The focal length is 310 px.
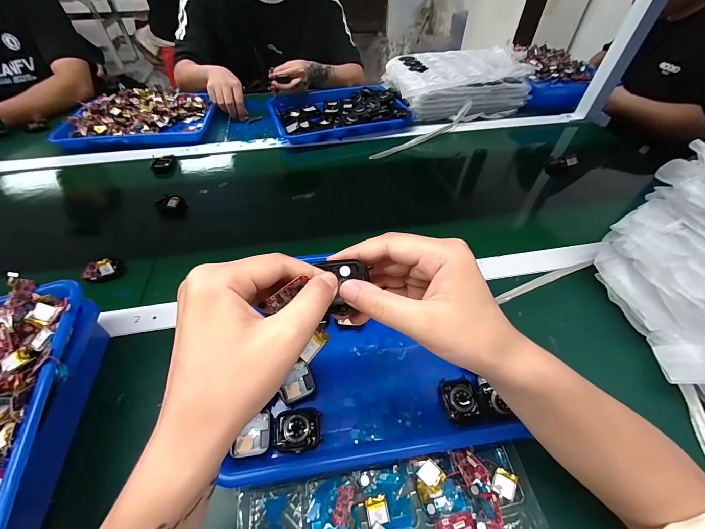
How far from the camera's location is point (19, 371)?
10.80 inches

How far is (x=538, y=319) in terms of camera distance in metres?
0.409

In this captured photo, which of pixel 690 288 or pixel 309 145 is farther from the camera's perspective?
pixel 309 145

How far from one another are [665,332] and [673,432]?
10.9cm

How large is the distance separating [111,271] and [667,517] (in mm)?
649

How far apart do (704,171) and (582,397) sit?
1.025ft

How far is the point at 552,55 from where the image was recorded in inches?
35.08

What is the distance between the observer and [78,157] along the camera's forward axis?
687 mm

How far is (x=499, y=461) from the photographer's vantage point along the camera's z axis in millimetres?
304

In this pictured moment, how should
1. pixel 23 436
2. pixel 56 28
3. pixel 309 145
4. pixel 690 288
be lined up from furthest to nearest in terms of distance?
pixel 56 28, pixel 309 145, pixel 690 288, pixel 23 436

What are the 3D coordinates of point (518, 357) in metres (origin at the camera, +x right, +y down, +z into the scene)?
(0.102, 0.057, 0.190)

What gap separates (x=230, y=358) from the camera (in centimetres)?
14.0

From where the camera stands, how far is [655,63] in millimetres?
836

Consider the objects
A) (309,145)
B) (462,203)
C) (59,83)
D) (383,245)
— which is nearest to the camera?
(383,245)

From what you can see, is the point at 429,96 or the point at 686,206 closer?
the point at 686,206

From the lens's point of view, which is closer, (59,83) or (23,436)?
(23,436)

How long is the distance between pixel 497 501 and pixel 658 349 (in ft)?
0.863

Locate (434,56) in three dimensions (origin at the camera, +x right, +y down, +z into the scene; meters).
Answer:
(0.234, -0.593, 0.881)

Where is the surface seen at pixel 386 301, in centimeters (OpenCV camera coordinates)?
(2.0, 2.2, 18.2)

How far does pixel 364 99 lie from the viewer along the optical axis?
80.4cm

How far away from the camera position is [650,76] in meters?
0.852

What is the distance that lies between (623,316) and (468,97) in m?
0.587

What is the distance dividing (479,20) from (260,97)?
1.388 meters
